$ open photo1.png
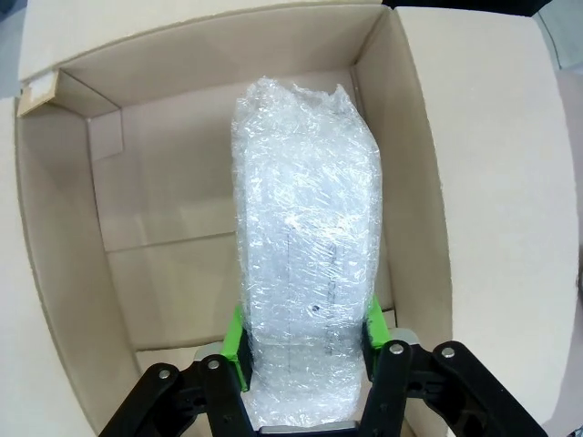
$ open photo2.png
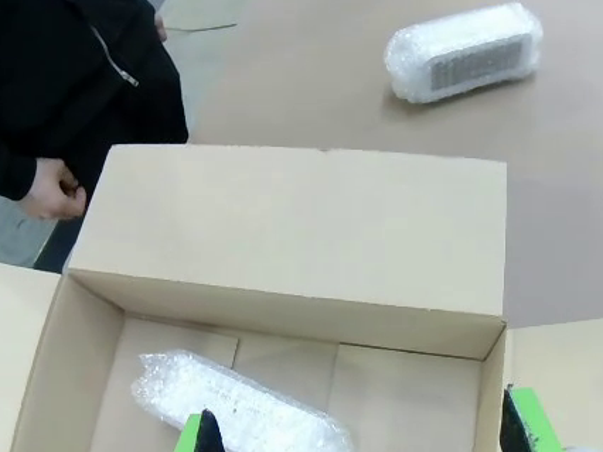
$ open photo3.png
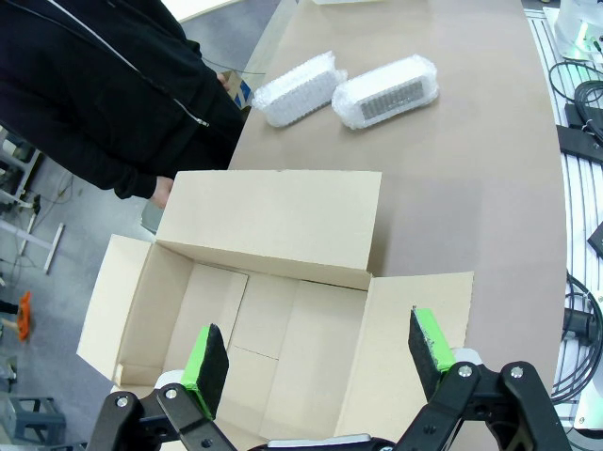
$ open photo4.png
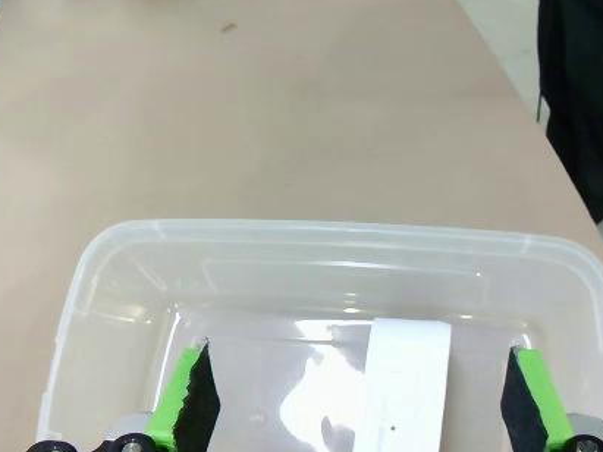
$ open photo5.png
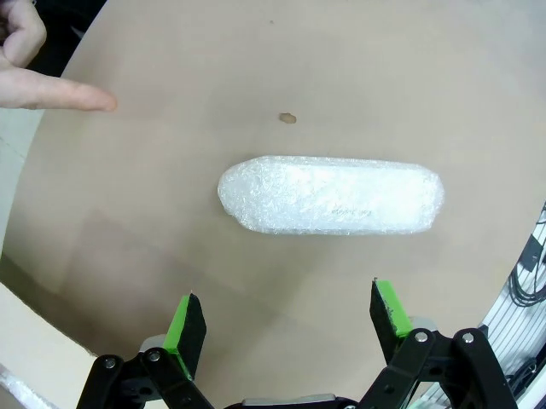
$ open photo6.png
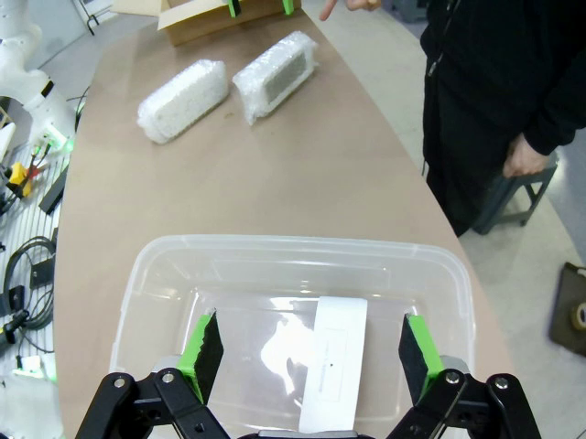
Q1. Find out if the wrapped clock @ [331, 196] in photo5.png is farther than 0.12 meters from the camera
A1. Yes

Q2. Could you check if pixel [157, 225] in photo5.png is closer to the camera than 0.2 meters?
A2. No

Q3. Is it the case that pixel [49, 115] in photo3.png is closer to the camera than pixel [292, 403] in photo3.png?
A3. No

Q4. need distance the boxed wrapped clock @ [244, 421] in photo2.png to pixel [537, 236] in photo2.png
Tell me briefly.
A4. It comes to 0.311 meters.

